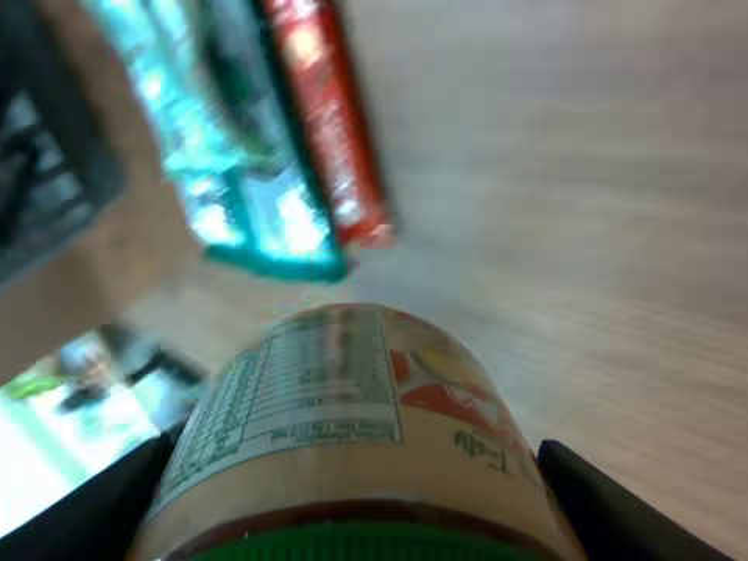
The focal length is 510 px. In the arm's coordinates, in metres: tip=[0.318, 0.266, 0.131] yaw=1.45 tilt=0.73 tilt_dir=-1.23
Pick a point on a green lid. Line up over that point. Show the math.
Green lid: pixel (340, 539)
Spot straight below the gripper: (611, 168)
Gap right in the picture ≈ 0.015 m, ignoring height (the point only appears left of the landing spot because of the viewpoint)
Gap up in the picture ≈ 0.030 m, ignoring height (the point only appears below the landing spot because of the viewpoint)
Picture right, in the arm's axes = (cos(yaw), sin(yaw)) = (cos(1.45), sin(1.45)) = (0.121, 0.993)
Picture up, in the arm's axes = (-sin(yaw), cos(yaw)) = (-0.993, 0.121)
Move = gap right × picture right + gap up × picture up = 0.015 × (0.121, 0.993) + 0.030 × (-0.993, 0.121) = (-0.028, 0.019) m
New position = tip + move = (0.318, 0.266) + (-0.028, 0.019) = (0.290, 0.285) m
Length of the move = √((-0.028)² + 0.019²) = 0.034 m
Lined up already (within 0.02 m)? 0.034 ≥ 0.02, so no
